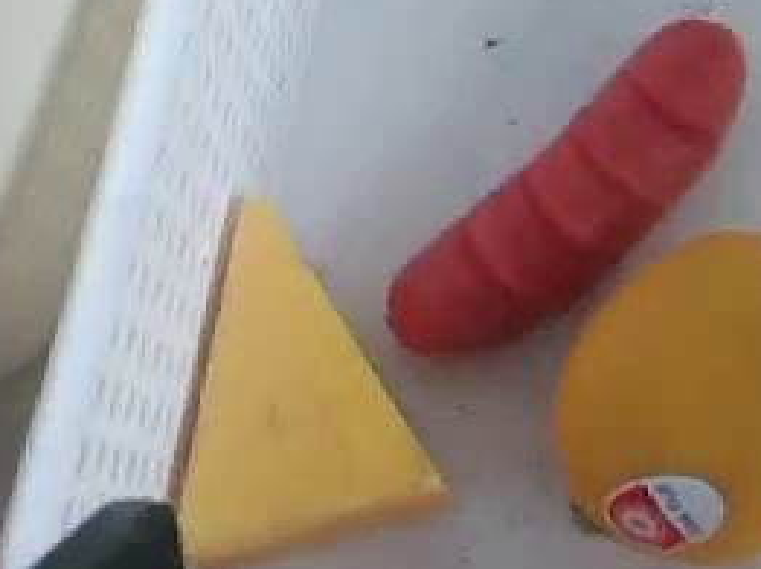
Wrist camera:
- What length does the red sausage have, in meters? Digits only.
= 0.091
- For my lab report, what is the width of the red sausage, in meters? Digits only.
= 0.026
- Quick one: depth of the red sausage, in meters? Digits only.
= 0.282
